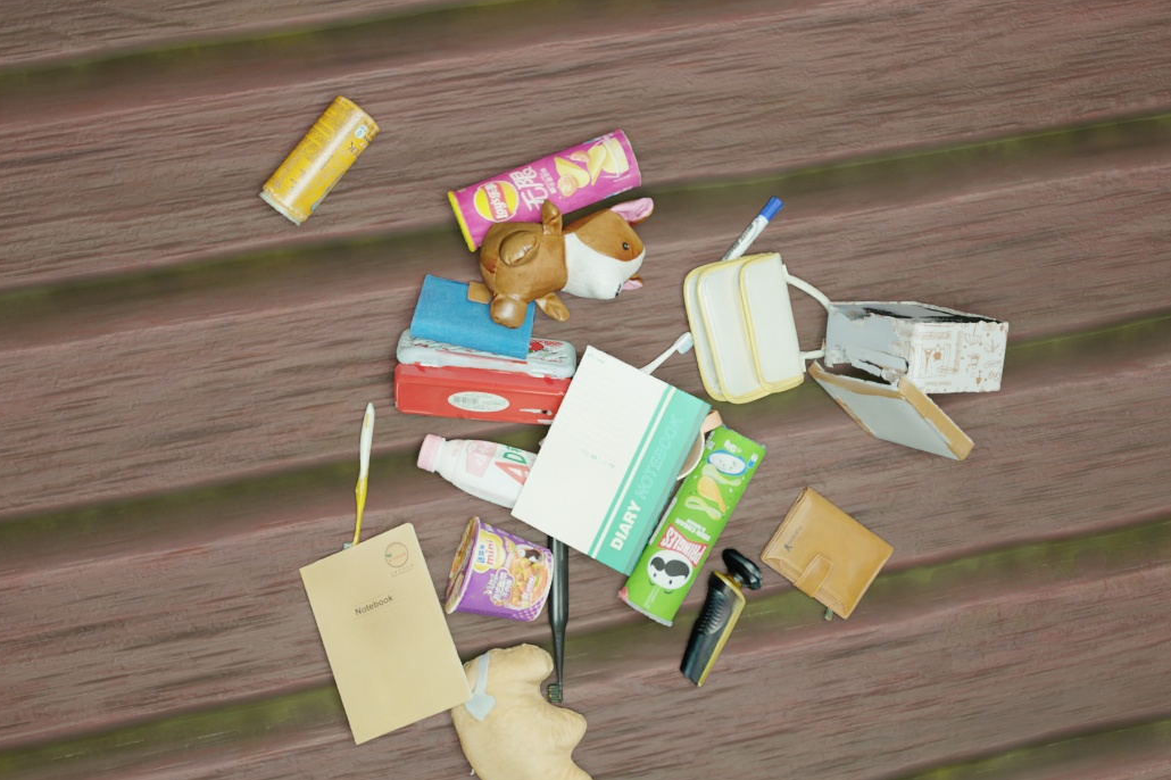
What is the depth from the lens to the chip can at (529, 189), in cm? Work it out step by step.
Opposite edges: (458, 222), (634, 154)
Real span across the line of sight ≈ 21.5 cm
Apparent span = √((634 − 458)² + (222 − 154)²) = 189 px
Focal length ≈ 1040 px
Distance from the camera = focal length × real span ÷ apparent span = 1040 × 21.5 ÷ 189 = 118.3 cm
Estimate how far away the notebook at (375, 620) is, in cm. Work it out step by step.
Opposite edges: (353, 545), (415, 722)
Real span across the line of sight ≈ 21.0 cm
Apparent span = √((415 − 353)² + (722 − 545)²) = 188 px
Distance from the camera = focal length × real span ÷ apparent span = 1040 × 21.0 ÷ 188 = 116.2 cm
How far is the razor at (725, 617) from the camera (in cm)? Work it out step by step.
Opposite edges: (748, 557), (684, 676)
Real span across the line of sight ≈ 16.0 cm
Apparent span = √((748 − 684)² + (676 − 557)²) = 135 px
Distance from the camera = focal length × real span ÷ apparent span = 1040 × 16.0 ÷ 135 = 123.3 cm
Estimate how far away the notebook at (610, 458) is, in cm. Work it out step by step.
Opposite edges: (652, 376), (572, 549)
Real span across the line of sight ≈ 20.7 cm
Apparent span = √((652 − 572)² + (549 − 376)²) = 191 px
Distance from the camera = focal length × real span ÷ apparent span = 1040 × 20.7 ÷ 191 = 112.7 cm
